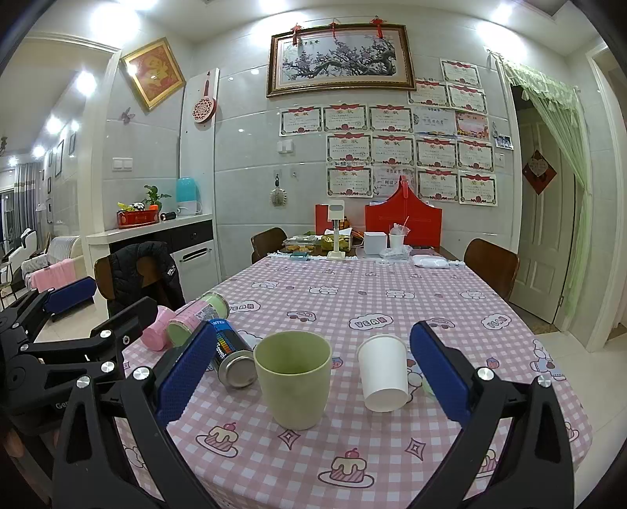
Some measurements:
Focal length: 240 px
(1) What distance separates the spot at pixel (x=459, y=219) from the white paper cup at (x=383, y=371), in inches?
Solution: Looks like 53.5 in.
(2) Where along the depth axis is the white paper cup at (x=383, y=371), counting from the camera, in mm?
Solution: I'd estimate 257 mm.
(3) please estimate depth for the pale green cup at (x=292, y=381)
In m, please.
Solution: The depth is 0.196 m.
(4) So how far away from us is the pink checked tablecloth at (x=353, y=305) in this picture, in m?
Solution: Its depth is about 0.562 m.
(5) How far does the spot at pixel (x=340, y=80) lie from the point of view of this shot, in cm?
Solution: Close to 123.8 cm.
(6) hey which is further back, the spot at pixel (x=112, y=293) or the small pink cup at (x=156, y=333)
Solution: The spot at pixel (x=112, y=293), it's more distant.
